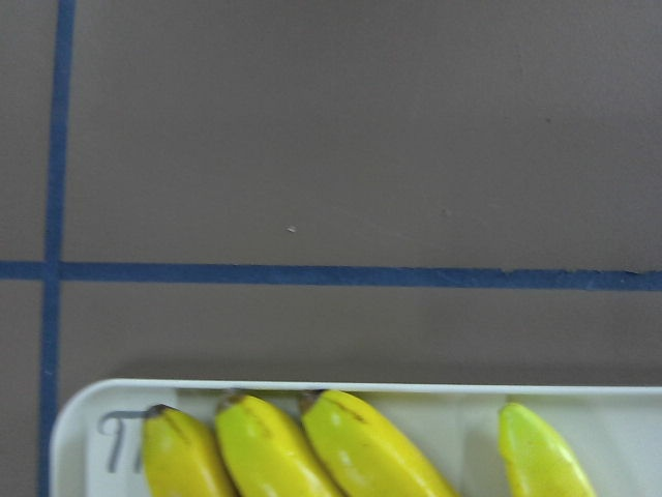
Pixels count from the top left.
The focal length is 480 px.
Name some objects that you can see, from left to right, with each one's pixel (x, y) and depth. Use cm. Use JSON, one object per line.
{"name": "yellow banana", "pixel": [181, 456], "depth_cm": 20.8}
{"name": "yellow banana", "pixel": [264, 449], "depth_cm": 20.6}
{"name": "yellow banana", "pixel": [363, 451], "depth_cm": 20.2}
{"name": "yellow banana", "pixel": [539, 462], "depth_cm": 19.7}
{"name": "white plastic tray", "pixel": [615, 433], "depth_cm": 22.7}

